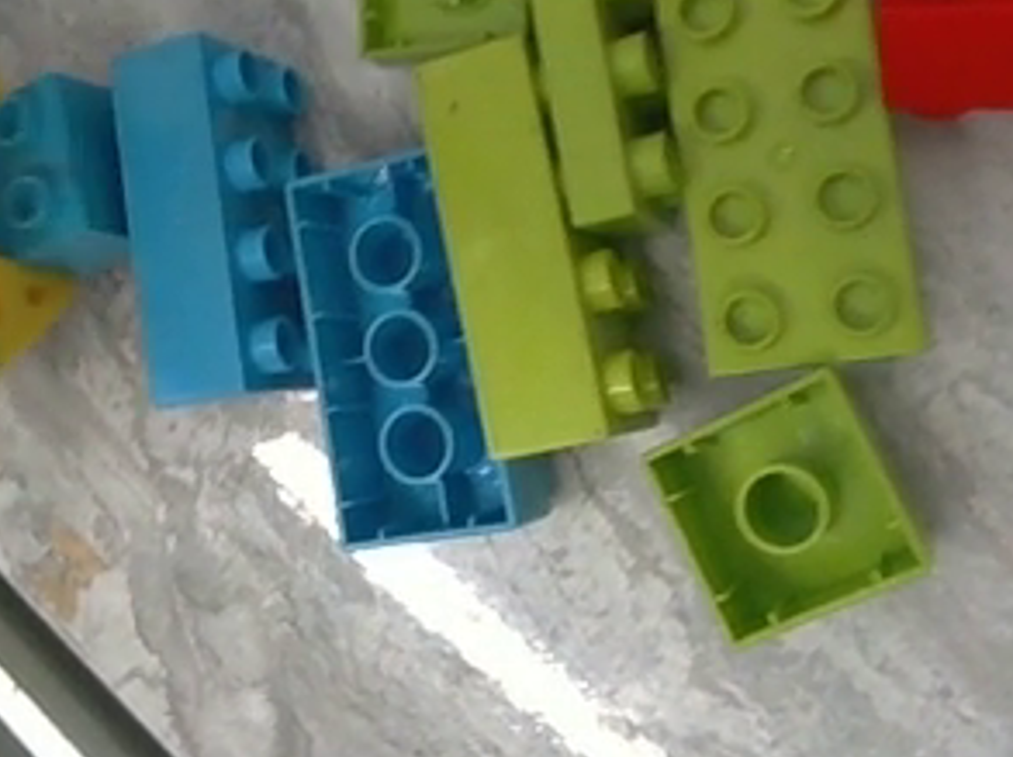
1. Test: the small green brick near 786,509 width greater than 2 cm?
yes
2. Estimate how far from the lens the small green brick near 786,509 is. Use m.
0.202 m
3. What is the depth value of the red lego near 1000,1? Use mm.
183 mm
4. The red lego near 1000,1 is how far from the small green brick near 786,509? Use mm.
79 mm
